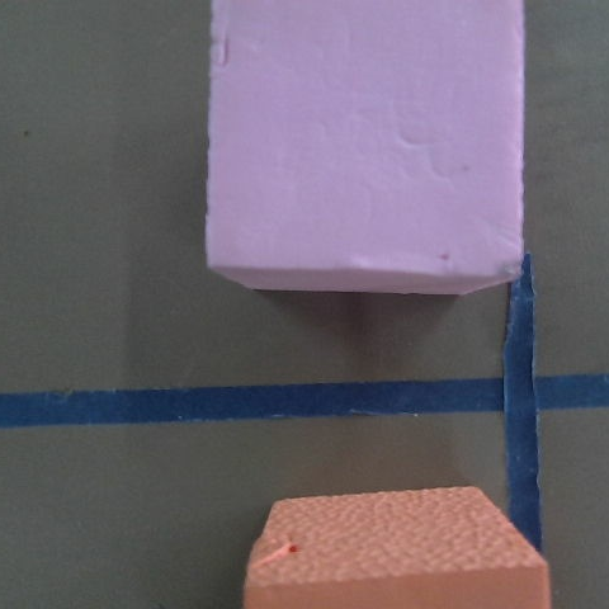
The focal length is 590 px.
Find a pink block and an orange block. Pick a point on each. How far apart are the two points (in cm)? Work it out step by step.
Pink block: pixel (366, 117), depth ≈ 11.6 cm
Orange block: pixel (438, 548), depth ≈ 12.5 cm
Gap in the image plane ≈ 9.0 cm
Depth gap = 12.5 − 11.6 = 0.9 cm
Straight-line distance = √(gap in the image plane² + depth gap²) = √(9.0² + 0.9²) = 9.0 cm
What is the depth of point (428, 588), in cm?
11.2
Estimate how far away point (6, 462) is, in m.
0.168
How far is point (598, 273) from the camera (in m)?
0.177
